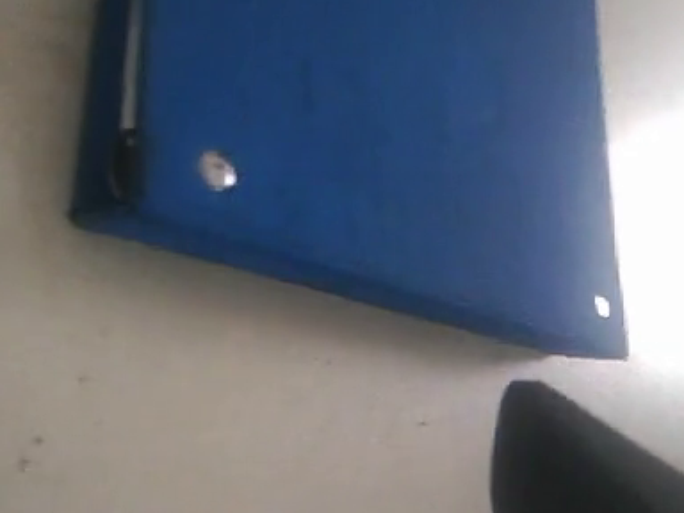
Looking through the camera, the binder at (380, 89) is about 20.7 cm away.
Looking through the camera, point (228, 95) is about 17.0 cm away.
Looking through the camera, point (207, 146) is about 16.4 cm away.
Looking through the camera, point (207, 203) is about 16.2 cm away.
